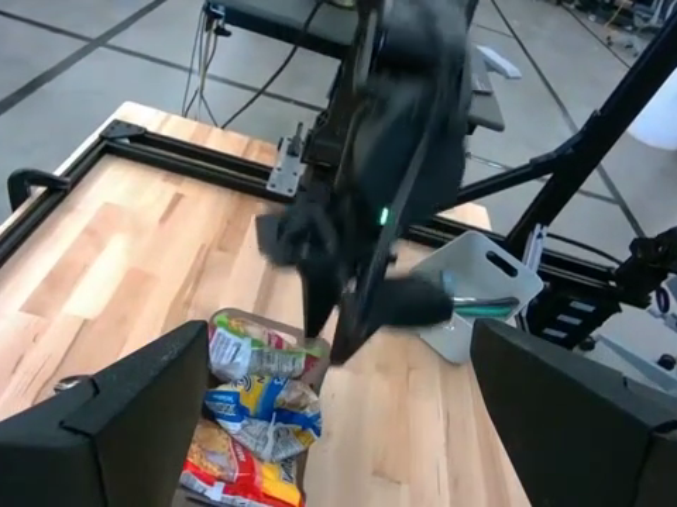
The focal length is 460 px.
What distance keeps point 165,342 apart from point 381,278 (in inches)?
8.68

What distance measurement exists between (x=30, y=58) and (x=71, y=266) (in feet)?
8.777

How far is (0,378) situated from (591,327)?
951mm

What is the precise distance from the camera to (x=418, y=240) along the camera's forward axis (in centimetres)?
82.7

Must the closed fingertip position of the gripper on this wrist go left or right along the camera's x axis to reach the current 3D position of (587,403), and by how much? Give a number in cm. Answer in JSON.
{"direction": "right", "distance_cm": 3.7}

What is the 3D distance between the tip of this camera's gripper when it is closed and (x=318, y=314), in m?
0.304

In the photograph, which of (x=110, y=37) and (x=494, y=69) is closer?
(x=494, y=69)

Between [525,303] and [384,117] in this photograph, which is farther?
[525,303]

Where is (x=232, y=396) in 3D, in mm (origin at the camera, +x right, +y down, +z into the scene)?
(-96, 129, 404)

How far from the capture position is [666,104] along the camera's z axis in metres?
4.042

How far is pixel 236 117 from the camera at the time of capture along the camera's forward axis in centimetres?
258.8

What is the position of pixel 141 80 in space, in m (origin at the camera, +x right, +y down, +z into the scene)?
(-1.188, -1.043, 2.663)

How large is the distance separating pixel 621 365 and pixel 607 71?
449.3cm

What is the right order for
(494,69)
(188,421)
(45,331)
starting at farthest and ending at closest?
(494,69) > (45,331) > (188,421)

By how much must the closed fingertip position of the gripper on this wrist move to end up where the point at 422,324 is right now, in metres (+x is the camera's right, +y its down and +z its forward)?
(0.055, 0.028, 0.203)

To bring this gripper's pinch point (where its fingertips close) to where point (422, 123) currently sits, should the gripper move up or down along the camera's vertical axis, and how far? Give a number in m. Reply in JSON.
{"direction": "up", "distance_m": 0.093}

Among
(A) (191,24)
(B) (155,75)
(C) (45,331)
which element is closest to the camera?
(C) (45,331)

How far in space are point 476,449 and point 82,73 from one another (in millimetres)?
2887

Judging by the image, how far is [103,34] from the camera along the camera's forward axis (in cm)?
295.7

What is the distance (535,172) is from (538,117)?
11.204ft

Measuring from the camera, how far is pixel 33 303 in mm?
513

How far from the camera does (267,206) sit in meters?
0.776

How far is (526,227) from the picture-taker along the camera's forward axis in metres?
0.788

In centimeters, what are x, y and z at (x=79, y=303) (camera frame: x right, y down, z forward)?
(-31.7, 6.1, 53.2)

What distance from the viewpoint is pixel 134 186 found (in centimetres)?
71.1

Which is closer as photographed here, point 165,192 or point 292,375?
point 292,375

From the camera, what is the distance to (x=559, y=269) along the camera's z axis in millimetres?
863
